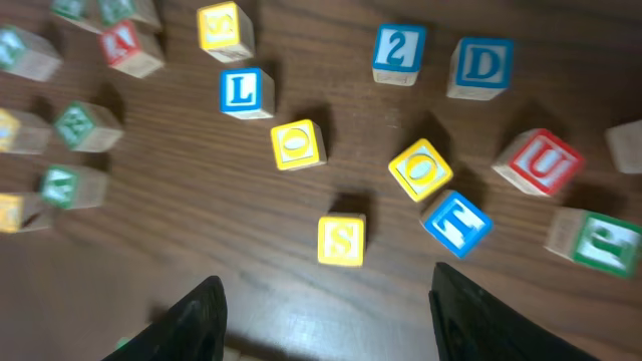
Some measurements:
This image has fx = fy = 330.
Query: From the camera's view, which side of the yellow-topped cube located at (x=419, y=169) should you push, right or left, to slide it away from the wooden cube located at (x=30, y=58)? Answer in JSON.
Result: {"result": "left"}
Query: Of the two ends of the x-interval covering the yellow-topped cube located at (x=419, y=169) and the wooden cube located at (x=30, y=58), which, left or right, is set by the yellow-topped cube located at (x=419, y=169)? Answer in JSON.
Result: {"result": "right"}
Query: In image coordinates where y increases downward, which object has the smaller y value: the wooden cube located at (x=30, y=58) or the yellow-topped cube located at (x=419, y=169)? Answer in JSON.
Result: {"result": "the wooden cube"}
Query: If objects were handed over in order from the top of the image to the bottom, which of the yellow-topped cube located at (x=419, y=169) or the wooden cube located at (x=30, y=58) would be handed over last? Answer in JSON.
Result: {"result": "the yellow-topped cube"}
